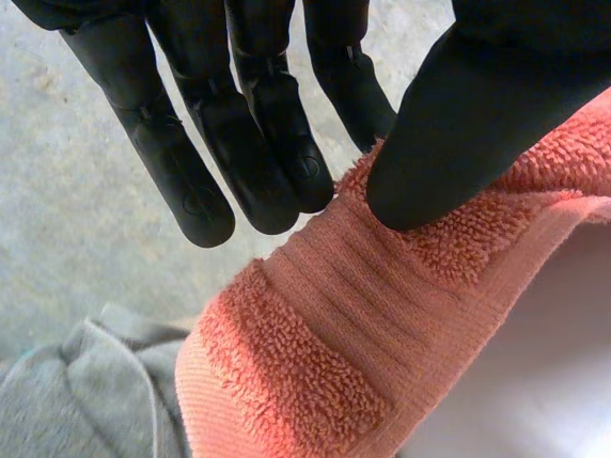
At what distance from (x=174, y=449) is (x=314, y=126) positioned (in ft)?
1.756

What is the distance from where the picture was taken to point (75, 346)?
1.265 feet

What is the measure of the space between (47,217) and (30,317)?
5.80 inches

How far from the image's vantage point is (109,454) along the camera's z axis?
0.899 feet

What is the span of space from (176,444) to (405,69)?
665 mm

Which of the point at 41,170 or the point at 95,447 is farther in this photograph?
the point at 41,170

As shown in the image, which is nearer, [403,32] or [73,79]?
[73,79]

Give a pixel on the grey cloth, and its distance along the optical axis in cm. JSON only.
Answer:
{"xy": [75, 416], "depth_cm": 29.1}

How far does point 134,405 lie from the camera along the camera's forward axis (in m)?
0.295

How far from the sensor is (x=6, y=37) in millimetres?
560

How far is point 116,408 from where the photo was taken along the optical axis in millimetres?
298

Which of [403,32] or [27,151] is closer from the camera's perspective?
[27,151]

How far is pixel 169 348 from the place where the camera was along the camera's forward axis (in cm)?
32.7

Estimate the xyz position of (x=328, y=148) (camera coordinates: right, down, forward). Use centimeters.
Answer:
(3.9, -13.3, 70.1)

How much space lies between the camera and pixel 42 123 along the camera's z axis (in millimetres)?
582

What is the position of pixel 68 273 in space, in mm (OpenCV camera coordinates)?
(-342, 65, 614)

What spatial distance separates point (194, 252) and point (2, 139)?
293 millimetres

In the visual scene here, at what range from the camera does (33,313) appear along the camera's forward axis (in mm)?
607
